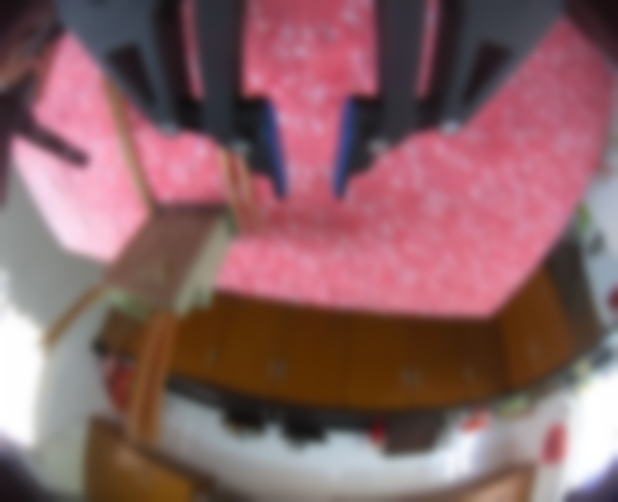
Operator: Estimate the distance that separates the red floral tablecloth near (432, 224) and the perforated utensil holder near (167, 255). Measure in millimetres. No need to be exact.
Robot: 298
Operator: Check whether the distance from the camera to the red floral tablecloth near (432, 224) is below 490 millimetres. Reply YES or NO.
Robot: YES
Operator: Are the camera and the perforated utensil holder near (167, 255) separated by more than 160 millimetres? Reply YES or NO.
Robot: YES
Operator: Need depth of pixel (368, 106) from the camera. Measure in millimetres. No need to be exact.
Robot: 61
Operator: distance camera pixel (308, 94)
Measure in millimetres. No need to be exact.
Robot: 171
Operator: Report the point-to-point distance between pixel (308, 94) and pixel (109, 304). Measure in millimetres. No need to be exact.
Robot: 2294
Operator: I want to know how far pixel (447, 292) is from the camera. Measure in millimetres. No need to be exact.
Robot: 339
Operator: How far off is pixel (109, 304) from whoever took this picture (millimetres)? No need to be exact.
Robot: 1498
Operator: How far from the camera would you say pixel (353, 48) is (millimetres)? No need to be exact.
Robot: 135
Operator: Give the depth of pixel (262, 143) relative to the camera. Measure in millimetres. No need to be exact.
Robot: 75
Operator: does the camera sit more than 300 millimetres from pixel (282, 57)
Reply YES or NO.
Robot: NO
